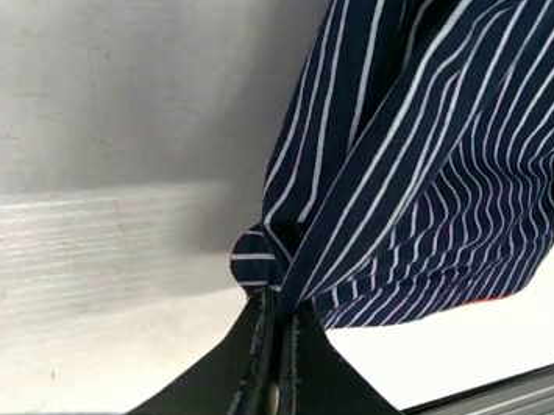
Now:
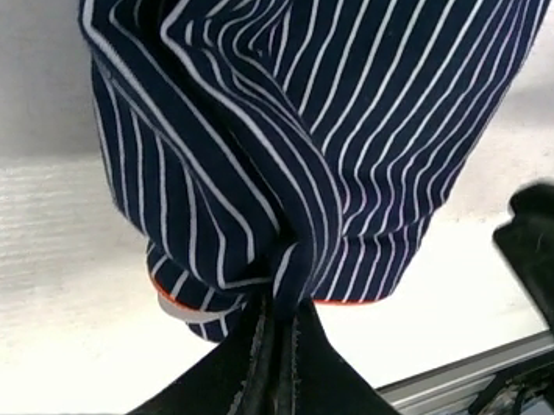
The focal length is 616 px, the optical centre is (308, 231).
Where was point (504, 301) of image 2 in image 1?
out of view
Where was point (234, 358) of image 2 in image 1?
on the gripper
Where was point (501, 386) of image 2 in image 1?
out of view
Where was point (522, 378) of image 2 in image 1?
out of view
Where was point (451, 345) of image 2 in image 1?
out of view
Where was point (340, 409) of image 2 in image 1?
on the gripper
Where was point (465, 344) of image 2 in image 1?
out of view
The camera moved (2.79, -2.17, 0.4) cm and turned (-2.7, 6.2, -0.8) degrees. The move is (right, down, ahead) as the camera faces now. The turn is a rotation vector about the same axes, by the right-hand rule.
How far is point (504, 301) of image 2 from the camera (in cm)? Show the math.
In image 1: out of view, so can't triangulate
Estimated depth ≈ 37.1 cm
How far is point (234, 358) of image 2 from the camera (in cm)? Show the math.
In image 1: it moves with the camera, so can't triangulate
Estimated depth ≈ 10.0 cm
